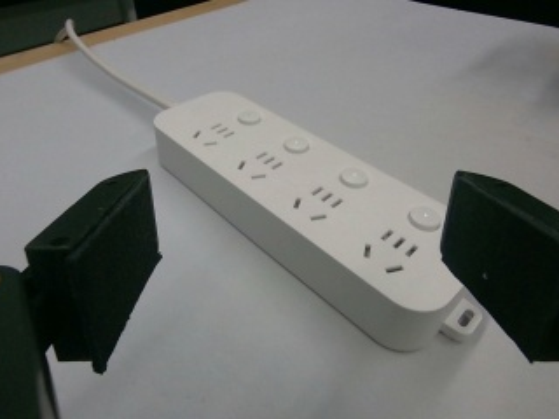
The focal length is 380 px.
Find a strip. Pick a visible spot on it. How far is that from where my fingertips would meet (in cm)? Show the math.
Where the fingertips would meet: at (289, 193), depth ~ 10.8 cm
Strip: at (313, 210), depth ~ 18.6 cm
Forward = object depth - fingertip depth = 18.6 - 10.8 = 7.8 cm
Right of the fingertips ~ 1.5 cm
Down from the fingertips ~ 0.5 cm
Total distance = sqrt(forward**2 + right**2 + down**2) = sqrt(7.8**2 + 1.5**2 + 0.5**2) = 8.0 cm
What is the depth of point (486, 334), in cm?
17.1
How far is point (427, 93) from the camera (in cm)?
35.2
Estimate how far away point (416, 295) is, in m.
0.151
